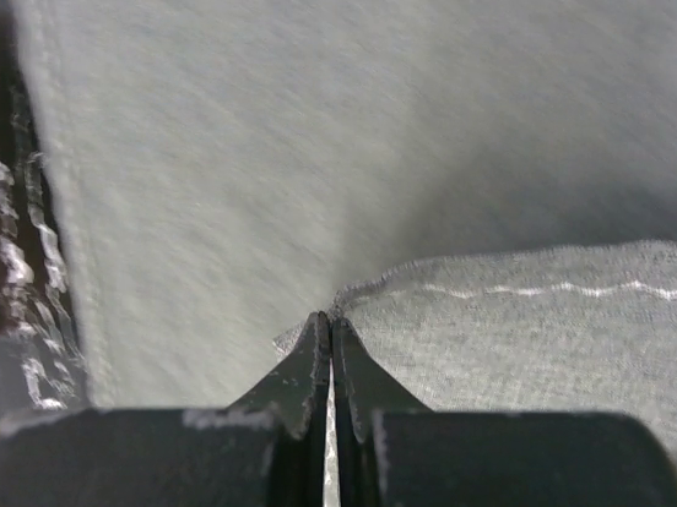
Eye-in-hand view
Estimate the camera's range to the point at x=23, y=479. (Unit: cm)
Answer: 3.1 cm
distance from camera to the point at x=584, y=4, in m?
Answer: 0.181 m
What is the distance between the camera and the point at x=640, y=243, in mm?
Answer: 189 mm
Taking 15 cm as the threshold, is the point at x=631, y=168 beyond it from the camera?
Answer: Yes
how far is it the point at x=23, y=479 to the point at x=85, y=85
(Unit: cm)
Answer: 33.4 cm
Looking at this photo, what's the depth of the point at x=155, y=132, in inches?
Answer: 11.5 in
